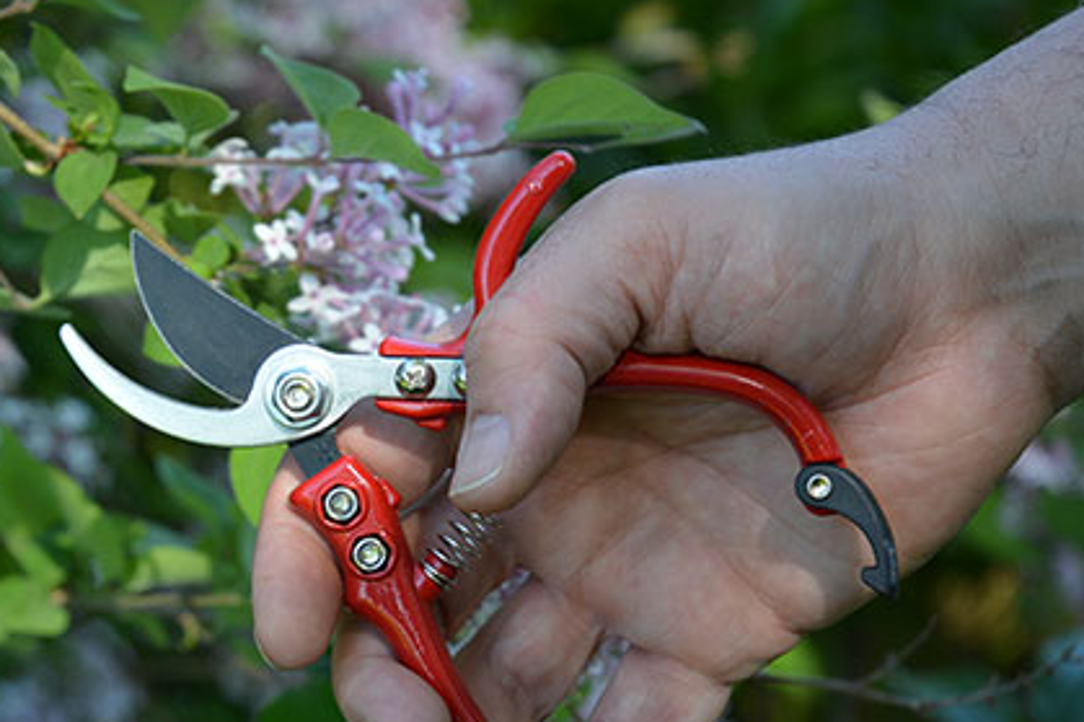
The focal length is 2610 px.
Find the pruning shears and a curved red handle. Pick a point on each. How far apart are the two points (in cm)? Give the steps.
Pruning shears: pixel (433, 394), depth ≈ 56.9 cm
Curved red handle: pixel (629, 363), depth ≈ 57.5 cm
Offset in the image plane ≈ 4.4 cm
Depth offset = 57.5 − 56.9 = 0.6 cm
Total distance = √(offset in the image plane² + depth offset²) = √(4.4² + 0.6²) = 4.4 cm
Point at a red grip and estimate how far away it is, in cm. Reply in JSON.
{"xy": [433, 650], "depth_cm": 56.7}
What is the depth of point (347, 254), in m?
0.601
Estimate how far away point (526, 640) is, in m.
0.610
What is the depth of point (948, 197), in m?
0.593
